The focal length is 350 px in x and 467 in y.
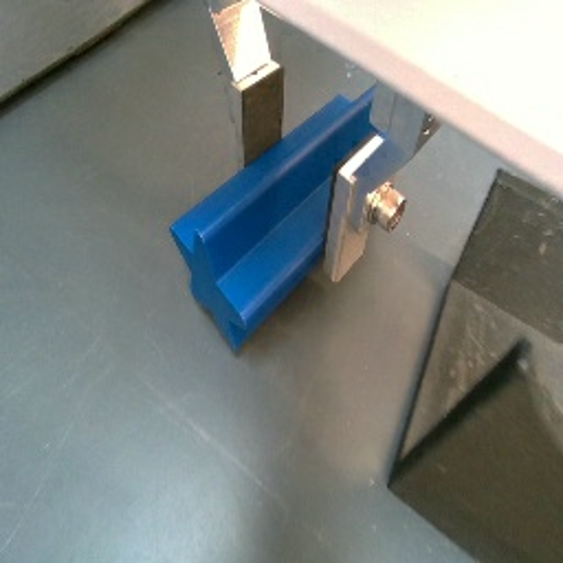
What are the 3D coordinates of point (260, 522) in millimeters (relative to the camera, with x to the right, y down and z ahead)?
(-5, 60, 115)

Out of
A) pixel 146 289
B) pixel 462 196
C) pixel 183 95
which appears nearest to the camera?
pixel 146 289

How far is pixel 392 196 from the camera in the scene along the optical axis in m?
0.12

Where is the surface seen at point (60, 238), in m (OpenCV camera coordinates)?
(-0.103, -0.016, 0.164)

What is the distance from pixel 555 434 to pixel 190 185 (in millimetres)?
165

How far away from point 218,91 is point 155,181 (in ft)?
0.23

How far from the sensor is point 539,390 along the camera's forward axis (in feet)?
0.21

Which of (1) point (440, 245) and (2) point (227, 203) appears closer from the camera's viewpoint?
(2) point (227, 203)

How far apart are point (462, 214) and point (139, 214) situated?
169 millimetres

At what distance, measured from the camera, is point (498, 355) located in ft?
0.46

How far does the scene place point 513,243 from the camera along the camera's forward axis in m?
0.14

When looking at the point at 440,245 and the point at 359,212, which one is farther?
the point at 440,245

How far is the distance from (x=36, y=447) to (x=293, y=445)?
9.2 centimetres

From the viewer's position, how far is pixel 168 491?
0.12m

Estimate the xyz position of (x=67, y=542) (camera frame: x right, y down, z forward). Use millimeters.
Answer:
(-67, 62, 110)

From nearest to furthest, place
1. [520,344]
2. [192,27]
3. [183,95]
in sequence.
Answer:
[520,344], [183,95], [192,27]

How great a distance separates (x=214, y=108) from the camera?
213 mm

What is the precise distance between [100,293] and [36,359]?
0.03 m

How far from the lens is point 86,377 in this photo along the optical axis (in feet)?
0.44

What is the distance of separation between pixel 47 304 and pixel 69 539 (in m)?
0.07

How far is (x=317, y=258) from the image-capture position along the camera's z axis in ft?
0.47

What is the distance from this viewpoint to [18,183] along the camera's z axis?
0.18m
